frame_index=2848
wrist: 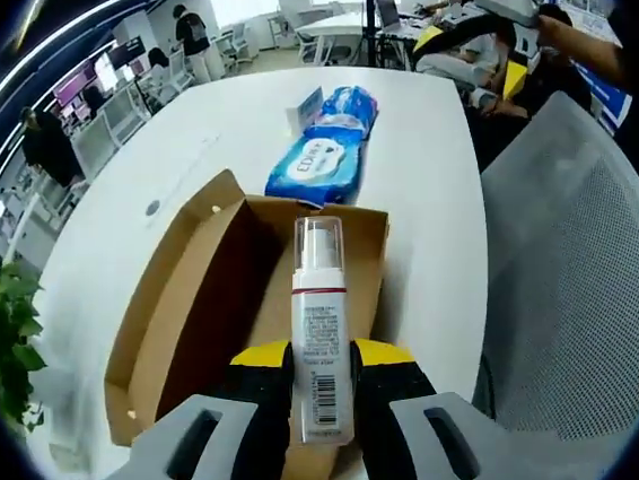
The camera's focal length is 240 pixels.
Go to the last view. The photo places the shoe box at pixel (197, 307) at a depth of 19 centimetres.
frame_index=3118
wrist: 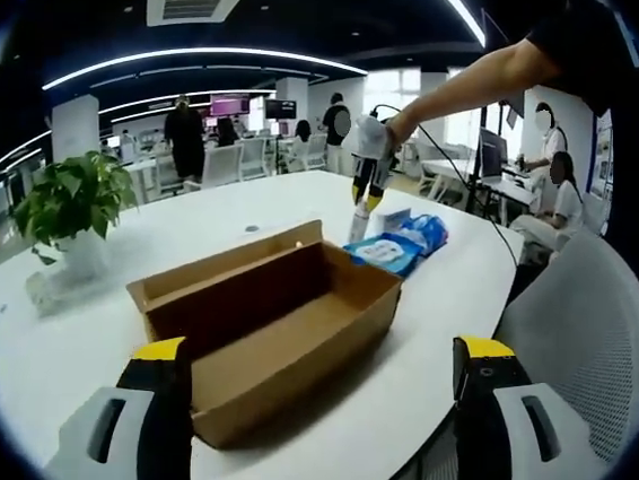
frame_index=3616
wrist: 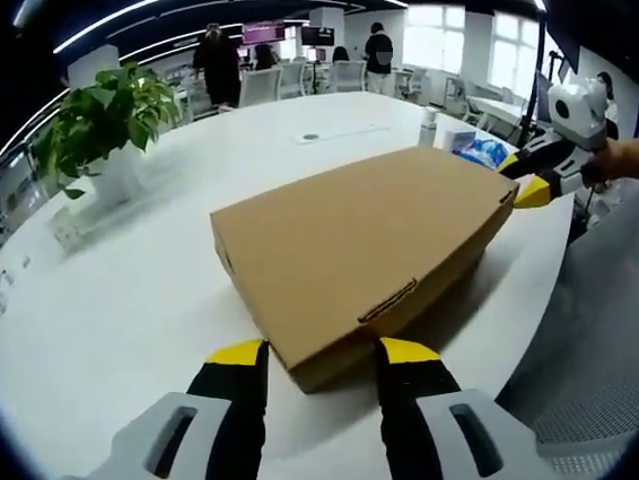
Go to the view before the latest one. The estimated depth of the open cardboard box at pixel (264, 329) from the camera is 32 centimetres.
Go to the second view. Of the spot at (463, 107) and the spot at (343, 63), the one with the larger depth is the spot at (343, 63).
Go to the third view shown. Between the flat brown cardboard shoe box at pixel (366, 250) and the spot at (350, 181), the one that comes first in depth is the flat brown cardboard shoe box at pixel (366, 250).
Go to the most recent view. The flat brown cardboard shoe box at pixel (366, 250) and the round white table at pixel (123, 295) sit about 31 centimetres from each other.
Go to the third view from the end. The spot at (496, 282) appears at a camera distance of 25 centimetres.
